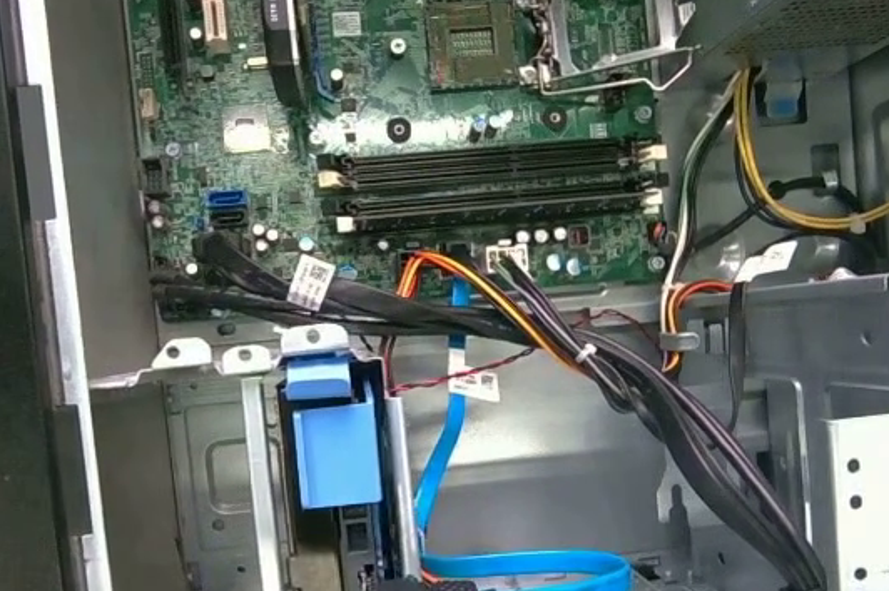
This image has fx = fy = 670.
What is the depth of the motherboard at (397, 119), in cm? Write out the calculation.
True size ≈ 24.4 cm
Endpoints: (137, 119), (655, 119)
Size in pixels = 655 - 137 = 518 px
Depth = focal length × true size / size in pixels = 670 × 24.4 / 518 = 31.6 cm
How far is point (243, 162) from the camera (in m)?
0.306
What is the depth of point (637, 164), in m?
0.308
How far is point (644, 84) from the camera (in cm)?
31.3
